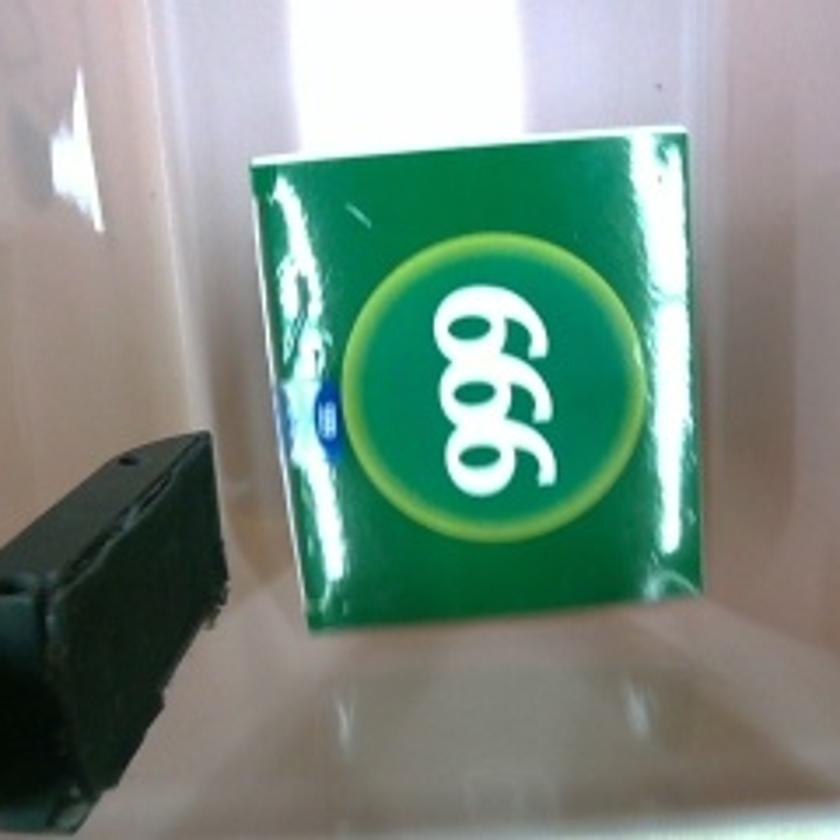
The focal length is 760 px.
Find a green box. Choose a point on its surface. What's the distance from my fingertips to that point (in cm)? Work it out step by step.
Where the fingertips would meet: pixel (527, 463), depth ≈ 11.2 cm
Green box: pixel (481, 302), depth ≈ 14.1 cm
Forward = object depth - fingertip depth = 14.1 - 11.2 = 2.9 cm
Right of the fingertips ≈ -0.6 cm
Down from the fingertips ≈ -2.8 cm
Total distance = sqrt(forward^2 + right^2 + down^2) = sqrt(2.9^2 + (-0.6)^2 + (-2.8)^2) = 4.1 cm
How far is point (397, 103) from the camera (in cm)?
19.7
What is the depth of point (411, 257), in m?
0.14
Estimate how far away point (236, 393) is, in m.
0.21
